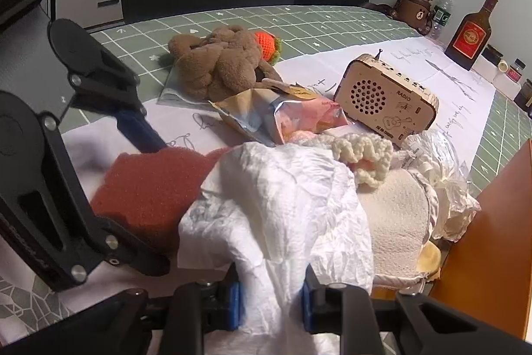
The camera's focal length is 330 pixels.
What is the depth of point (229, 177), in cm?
13.9
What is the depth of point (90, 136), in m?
0.247
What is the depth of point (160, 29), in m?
0.407
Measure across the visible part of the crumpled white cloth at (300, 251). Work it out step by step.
Actual size ≈ 8.9 cm
Edge pixels: (180, 246), (373, 254)
Size in pixels = √((373 - 180)² + (254 - 246)²) = 193 px
